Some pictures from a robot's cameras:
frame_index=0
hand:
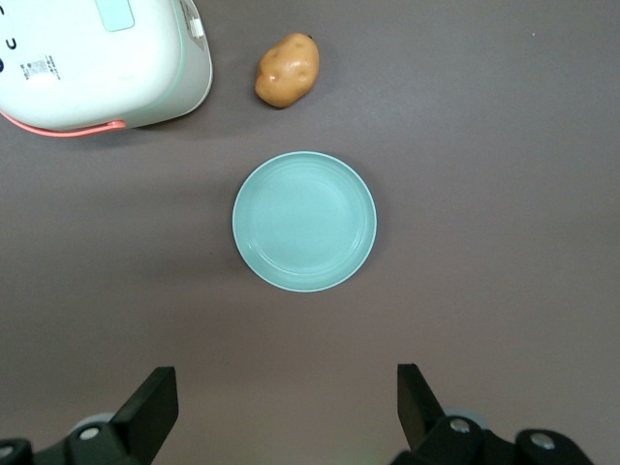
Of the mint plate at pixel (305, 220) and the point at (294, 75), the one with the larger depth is the mint plate at pixel (305, 220).
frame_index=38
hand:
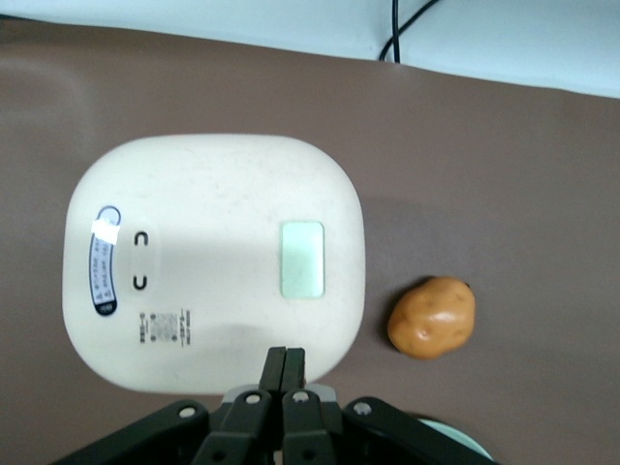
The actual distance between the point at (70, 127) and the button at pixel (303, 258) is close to 35.4 cm.
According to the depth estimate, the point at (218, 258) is 21.8 cm from the camera.
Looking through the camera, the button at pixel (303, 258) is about 21.7 cm away.
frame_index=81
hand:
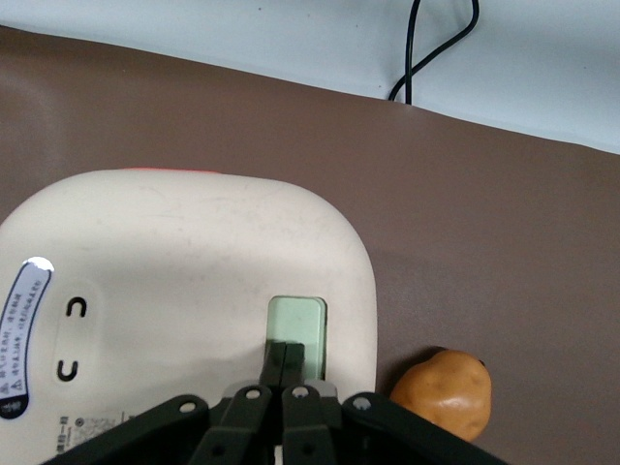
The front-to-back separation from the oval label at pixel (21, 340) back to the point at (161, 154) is 21.0 cm.
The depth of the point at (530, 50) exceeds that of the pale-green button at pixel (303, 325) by 25.5 cm.
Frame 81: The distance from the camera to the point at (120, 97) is 37.0 cm.
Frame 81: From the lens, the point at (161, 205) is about 17.0 cm away.
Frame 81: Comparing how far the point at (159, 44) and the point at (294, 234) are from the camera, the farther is the point at (159, 44).
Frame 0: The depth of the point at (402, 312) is 57.6 cm.
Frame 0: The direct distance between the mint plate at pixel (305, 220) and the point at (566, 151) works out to 37.9 cm.
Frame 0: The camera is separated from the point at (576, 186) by 53.1 cm.
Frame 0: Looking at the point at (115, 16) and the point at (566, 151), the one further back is the point at (566, 151).
